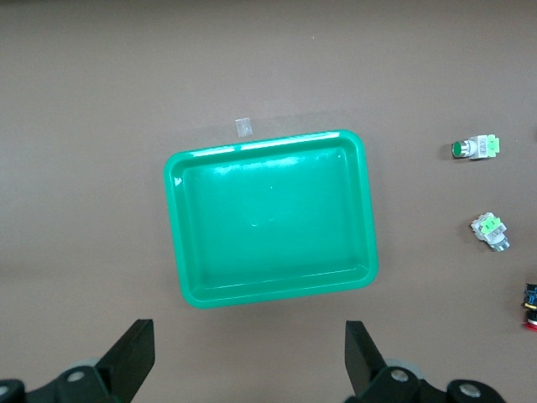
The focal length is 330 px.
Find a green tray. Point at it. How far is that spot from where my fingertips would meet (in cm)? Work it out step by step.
Where the fingertips would meet: pixel (250, 328), depth: about 16.4 cm
Green tray: pixel (271, 216), depth: about 57.2 cm
Ahead = object depth - fingertip depth = 57.2 - 16.4 = 40.8 cm
Right of the fingertips: about 1.1 cm
Down from the fingertips: about -4.3 cm
Distance = sqrt(ahead^2 + right^2 + down^2) = sqrt(40.8^2 + 1.1^2 + (-4.3)^2) = 41.0 cm
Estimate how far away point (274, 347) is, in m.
0.590
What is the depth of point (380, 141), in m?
0.558
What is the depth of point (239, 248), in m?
0.577
